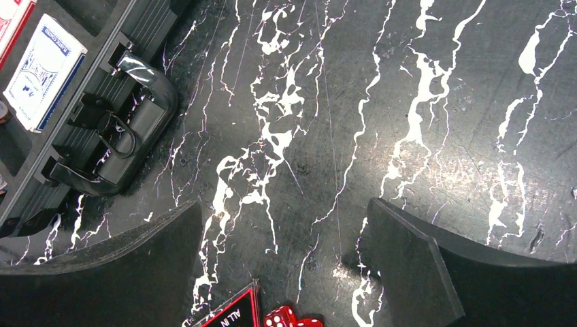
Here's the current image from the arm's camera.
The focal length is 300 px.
What's the camera's distance to pixel (462, 191) in cm? Answer in JSON. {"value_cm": 18.8}
State how much farther from the camera pixel (32, 52) is than pixel (531, 142). I need it in cm. Answer in JSON. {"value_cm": 9.6}
Say the depth of pixel (47, 31). I need it in cm. Answer in JSON. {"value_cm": 26.7}
What is the depth value of pixel (208, 80) in cm? Answer in JSON. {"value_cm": 27.2}
Of pixel (393, 118) and pixel (166, 226), which has the smaller depth? Answer in JSON. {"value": "pixel (166, 226)"}
What is the distance between pixel (47, 31) and pixel (462, 191), measured point to point in cm? Answer in JSON. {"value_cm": 36.9}
In the actual world, pixel (393, 118) is how far from pixel (531, 142) in cm? Answer in JSON. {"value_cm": 8.2}
